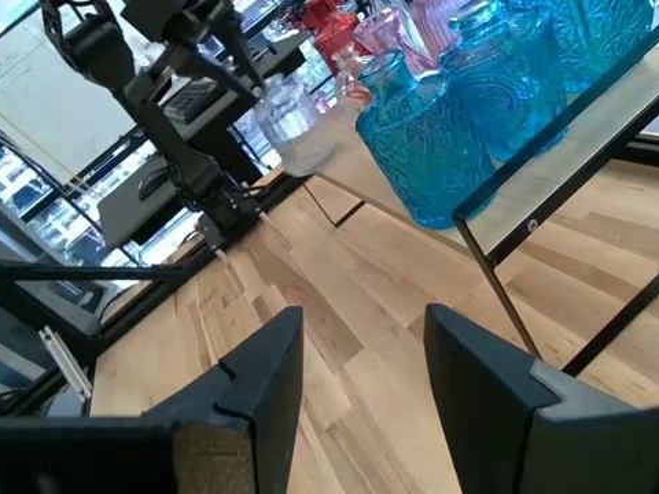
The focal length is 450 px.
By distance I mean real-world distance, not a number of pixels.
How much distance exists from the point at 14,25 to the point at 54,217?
4.011 ft

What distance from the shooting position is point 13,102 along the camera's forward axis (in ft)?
9.100

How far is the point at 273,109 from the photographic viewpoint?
0.464 meters

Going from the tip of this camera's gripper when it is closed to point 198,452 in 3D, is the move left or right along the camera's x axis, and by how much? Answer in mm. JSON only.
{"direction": "left", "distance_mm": 21}

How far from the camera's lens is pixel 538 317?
0.379 m

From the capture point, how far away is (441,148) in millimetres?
260

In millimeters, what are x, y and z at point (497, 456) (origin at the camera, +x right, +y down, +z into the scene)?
(27, 33, 71)

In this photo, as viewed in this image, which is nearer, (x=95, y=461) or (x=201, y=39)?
(x=95, y=461)

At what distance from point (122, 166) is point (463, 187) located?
323.4 cm

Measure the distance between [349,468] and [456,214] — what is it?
0.826 feet

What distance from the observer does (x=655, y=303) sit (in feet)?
1.090

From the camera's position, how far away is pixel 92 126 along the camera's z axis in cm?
293.8

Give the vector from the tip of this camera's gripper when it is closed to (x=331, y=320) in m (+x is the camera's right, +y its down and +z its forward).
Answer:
(-0.007, 0.068, 0.420)

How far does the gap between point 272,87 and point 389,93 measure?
22.5cm

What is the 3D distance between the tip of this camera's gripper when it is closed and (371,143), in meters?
0.185

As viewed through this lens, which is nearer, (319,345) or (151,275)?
(319,345)

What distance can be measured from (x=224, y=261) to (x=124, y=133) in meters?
2.619

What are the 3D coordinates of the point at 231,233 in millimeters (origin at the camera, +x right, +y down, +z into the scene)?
(-186, -25, 842)

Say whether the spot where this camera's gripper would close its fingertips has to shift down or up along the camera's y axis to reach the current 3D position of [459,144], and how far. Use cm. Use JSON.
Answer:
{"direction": "up", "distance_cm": 7.9}

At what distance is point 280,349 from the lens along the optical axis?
79 millimetres

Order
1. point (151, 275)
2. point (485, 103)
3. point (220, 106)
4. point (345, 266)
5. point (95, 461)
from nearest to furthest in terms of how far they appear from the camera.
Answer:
point (95, 461)
point (485, 103)
point (345, 266)
point (151, 275)
point (220, 106)

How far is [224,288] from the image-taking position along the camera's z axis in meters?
0.738

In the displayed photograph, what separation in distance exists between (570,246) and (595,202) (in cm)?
5.8

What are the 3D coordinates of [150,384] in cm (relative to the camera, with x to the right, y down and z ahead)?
(-26.6, 20.5, 65.5)

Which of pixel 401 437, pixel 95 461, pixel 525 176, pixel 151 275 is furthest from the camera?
pixel 151 275

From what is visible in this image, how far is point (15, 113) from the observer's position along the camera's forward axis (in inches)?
110.36
